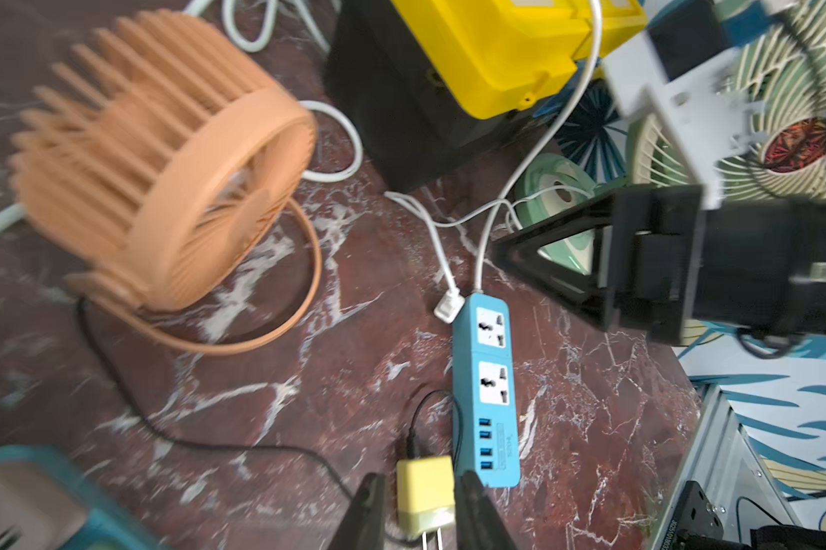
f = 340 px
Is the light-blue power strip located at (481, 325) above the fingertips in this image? yes
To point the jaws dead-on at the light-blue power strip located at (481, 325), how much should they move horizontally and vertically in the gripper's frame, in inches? right by 2.4 and down by 3.4
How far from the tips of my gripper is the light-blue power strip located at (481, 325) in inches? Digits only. 9.5
